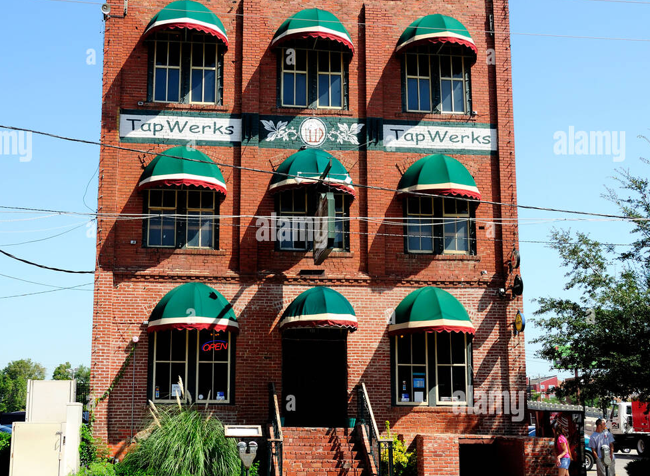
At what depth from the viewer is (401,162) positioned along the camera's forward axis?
2216 cm

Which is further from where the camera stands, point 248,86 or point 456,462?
point 248,86

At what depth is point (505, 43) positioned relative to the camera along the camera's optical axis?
2363cm

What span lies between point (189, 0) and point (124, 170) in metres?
5.62

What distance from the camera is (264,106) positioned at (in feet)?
71.7

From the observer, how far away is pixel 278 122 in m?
21.8

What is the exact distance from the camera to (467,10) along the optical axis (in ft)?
77.8

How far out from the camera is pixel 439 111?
22767 mm

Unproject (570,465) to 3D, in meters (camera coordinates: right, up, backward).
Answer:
(6.60, -6.14, -19.65)

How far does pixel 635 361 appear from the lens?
1893 centimetres

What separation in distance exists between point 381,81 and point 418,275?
6100 millimetres

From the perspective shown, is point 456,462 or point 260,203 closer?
point 456,462

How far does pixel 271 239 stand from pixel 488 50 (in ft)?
30.7

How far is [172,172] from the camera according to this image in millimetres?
19836

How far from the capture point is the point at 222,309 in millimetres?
19665

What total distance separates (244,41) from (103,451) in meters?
12.5

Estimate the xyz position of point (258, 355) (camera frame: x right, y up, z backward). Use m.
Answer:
(-1.87, -3.31, -20.29)

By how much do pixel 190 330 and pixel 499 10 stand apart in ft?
46.0

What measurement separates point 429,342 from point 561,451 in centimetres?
472

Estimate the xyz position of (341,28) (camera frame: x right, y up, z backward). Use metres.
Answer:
(0.49, 6.24, -21.86)
